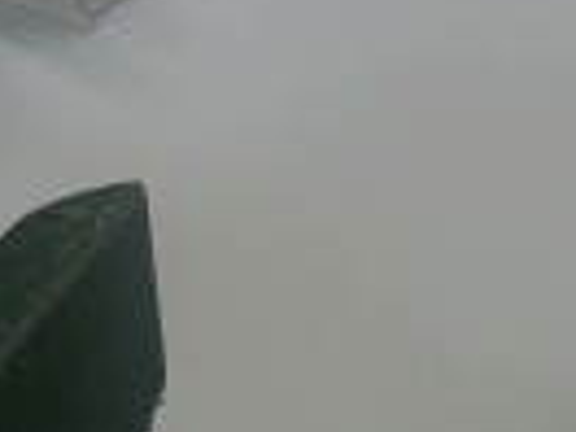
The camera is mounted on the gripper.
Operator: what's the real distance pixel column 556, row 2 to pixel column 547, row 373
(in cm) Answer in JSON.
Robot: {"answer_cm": 17.0}
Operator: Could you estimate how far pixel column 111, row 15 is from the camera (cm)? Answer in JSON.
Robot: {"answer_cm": 41.6}
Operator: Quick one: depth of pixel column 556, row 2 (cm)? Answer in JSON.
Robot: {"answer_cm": 34.1}
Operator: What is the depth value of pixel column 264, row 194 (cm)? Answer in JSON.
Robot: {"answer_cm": 30.2}
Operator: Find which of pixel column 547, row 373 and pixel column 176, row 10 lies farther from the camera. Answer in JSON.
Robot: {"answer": "pixel column 176, row 10"}
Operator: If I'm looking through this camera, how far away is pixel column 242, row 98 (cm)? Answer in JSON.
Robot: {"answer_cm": 34.5}
